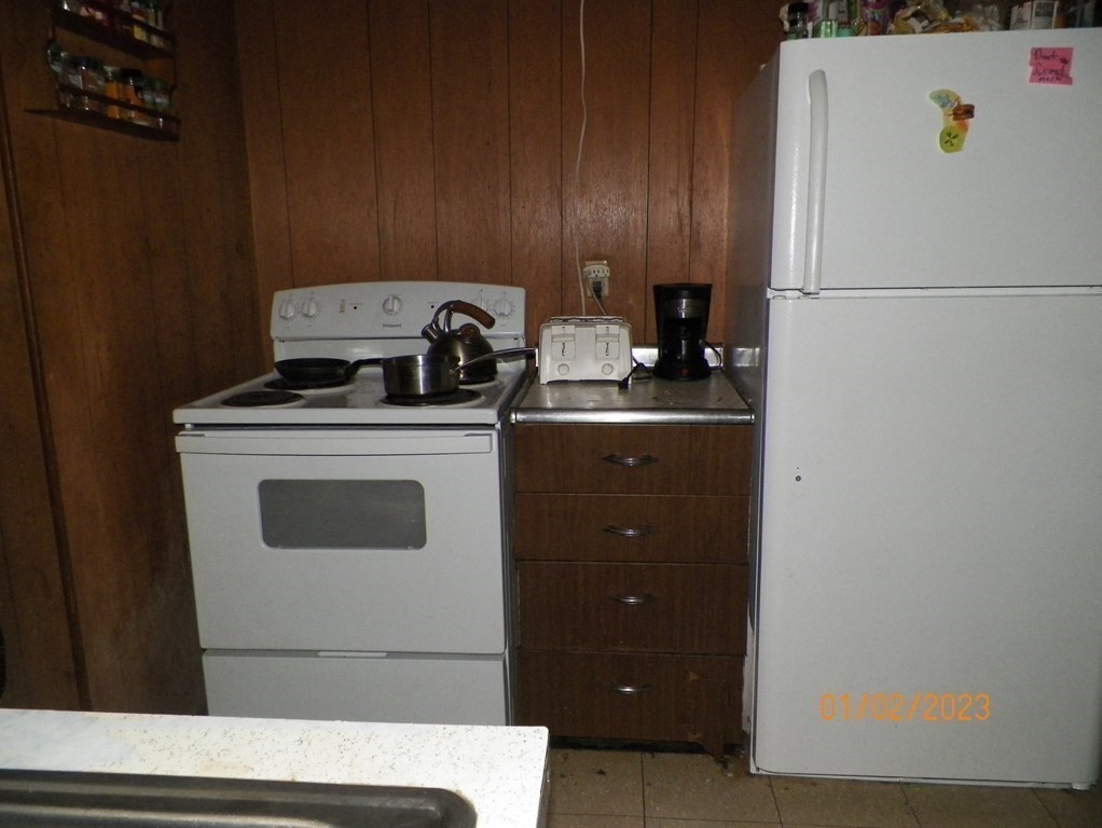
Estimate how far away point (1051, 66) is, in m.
1.541
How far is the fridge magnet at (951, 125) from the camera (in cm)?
157.7
